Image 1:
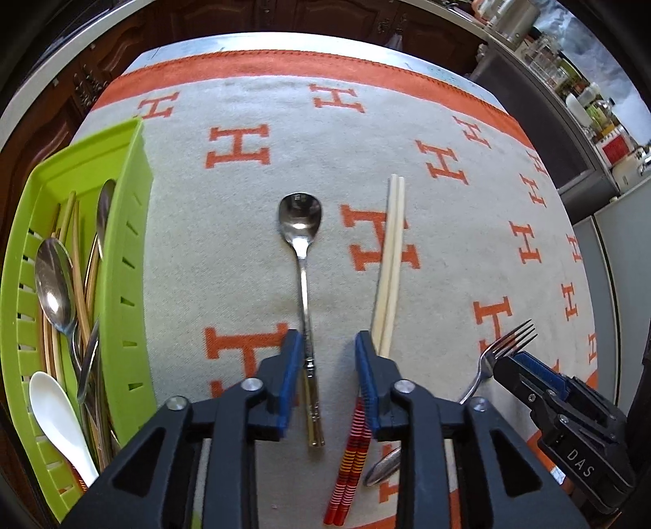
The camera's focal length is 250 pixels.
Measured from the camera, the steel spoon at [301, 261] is 141 mm away.
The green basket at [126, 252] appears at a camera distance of 99 mm.
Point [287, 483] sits 104 mm from the camera.
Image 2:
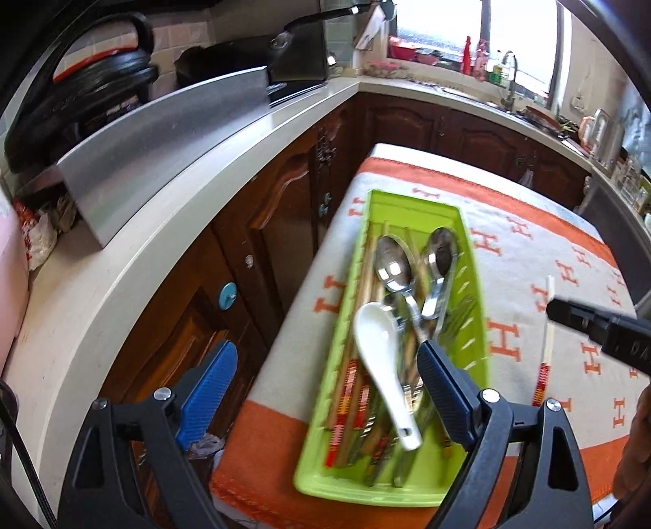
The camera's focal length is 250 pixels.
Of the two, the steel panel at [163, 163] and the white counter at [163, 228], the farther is the steel panel.
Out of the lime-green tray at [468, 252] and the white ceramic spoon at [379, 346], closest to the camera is the white ceramic spoon.
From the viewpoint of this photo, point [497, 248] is 288 mm away.
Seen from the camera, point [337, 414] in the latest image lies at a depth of 166 mm.
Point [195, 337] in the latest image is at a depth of 277 mm.
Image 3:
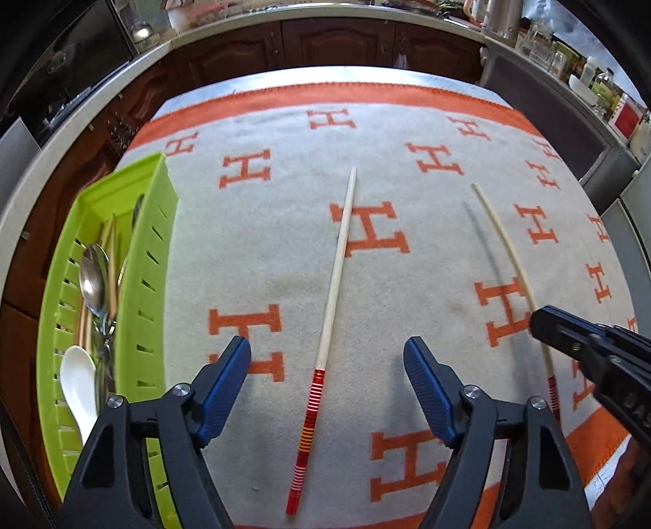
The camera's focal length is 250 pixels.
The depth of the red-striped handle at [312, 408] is 122 mm.
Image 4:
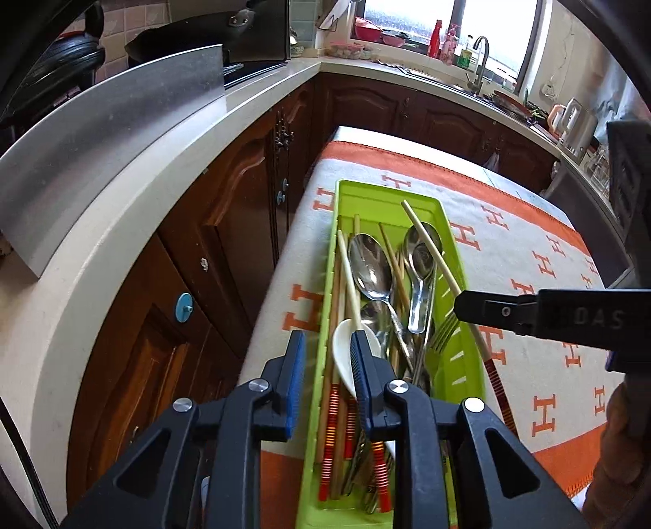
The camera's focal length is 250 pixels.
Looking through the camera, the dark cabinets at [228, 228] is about 376 mm away.
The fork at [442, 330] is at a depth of 182 mm.
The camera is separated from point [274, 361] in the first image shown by 94 mm.
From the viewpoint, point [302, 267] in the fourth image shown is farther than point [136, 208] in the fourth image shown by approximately 95 mm.
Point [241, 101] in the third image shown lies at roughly 262 mm from the camera.
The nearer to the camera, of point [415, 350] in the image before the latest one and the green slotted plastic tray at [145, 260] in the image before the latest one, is point [415, 350] in the image before the latest one.
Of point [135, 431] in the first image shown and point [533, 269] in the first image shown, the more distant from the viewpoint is point [533, 269] in the first image shown.
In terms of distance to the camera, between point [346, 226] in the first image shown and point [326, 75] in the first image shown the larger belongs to point [326, 75] in the first image shown.
